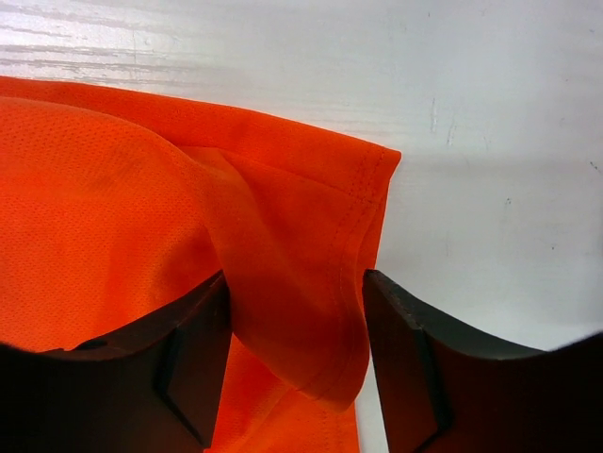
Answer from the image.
Along the camera's viewing axis, the surface at <140, 184> is 132 millimetres out.
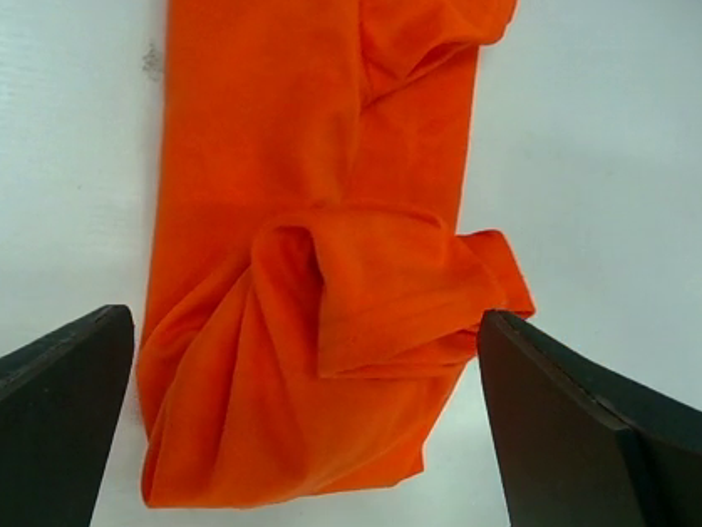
Along the camera's viewing axis, the surface at <139, 206> is 248 millimetres out.
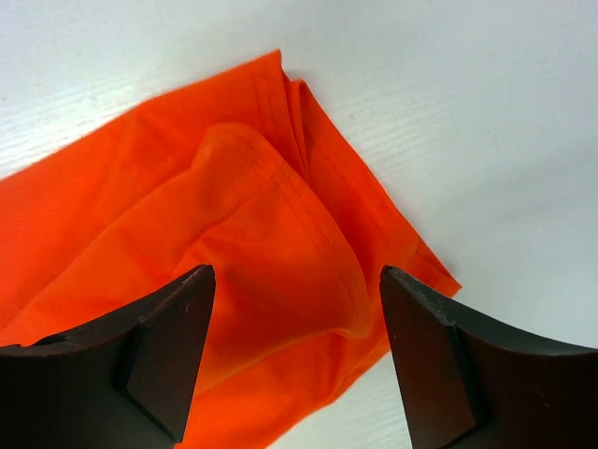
Along the camera's viewing axis, the surface at <149, 152> is 198 millimetres out.
